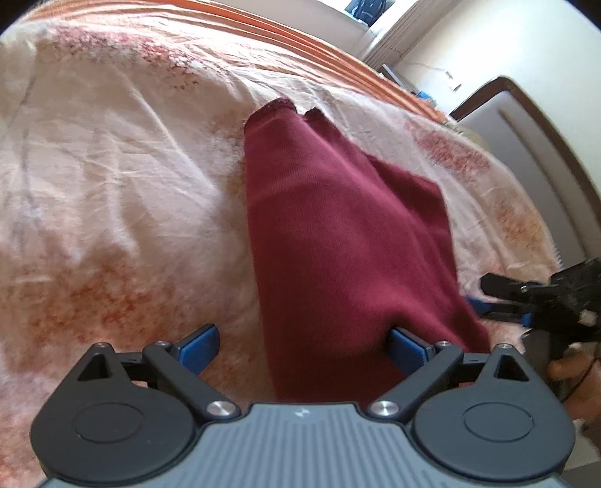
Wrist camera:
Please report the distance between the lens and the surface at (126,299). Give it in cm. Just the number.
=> 12.7
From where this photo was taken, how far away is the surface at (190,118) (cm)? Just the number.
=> 19.5
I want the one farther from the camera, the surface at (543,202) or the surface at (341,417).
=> surface at (543,202)
